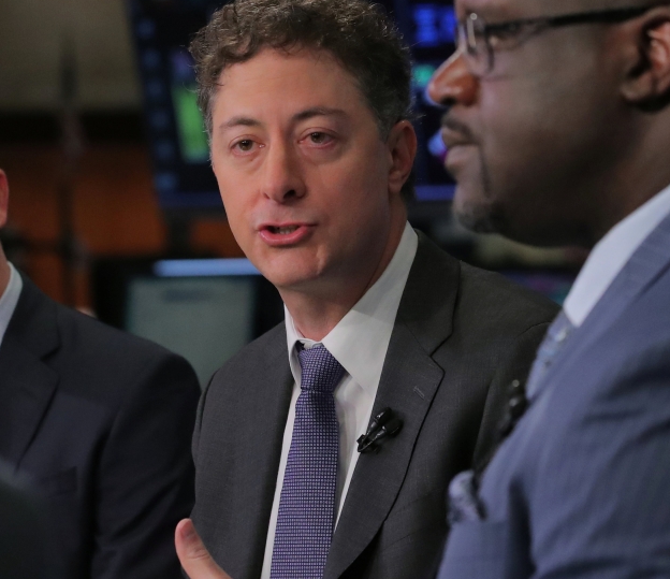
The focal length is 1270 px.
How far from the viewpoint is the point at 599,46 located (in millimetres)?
943

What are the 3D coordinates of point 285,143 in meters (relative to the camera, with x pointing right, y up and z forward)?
(-0.06, 0.18, 1.58)

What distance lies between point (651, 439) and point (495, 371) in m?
0.73

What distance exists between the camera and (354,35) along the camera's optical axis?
163cm

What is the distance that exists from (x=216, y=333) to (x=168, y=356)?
0.70m

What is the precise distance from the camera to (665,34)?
3.01 feet

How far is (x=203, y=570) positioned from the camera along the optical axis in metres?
1.33

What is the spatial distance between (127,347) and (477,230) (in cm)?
107

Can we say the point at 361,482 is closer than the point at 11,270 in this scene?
Yes

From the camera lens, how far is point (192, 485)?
1936 millimetres

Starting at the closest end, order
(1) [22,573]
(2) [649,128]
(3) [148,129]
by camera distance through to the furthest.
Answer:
(1) [22,573] → (2) [649,128] → (3) [148,129]

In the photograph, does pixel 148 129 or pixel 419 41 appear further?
pixel 148 129

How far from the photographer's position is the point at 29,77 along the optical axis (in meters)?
10.2

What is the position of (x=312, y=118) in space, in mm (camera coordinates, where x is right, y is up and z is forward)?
(-28, 214, 1589)

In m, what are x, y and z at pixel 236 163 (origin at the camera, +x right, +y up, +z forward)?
(-0.13, 0.16, 1.62)

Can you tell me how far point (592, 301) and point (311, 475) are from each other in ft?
2.13

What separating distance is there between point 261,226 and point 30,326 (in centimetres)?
65

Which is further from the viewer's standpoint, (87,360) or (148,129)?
(148,129)

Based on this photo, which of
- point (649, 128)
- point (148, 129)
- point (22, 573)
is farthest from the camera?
point (148, 129)

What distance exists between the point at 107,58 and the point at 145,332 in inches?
294

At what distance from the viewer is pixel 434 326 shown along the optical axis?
158cm

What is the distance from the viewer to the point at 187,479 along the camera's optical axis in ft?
6.33

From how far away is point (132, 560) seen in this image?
1848mm
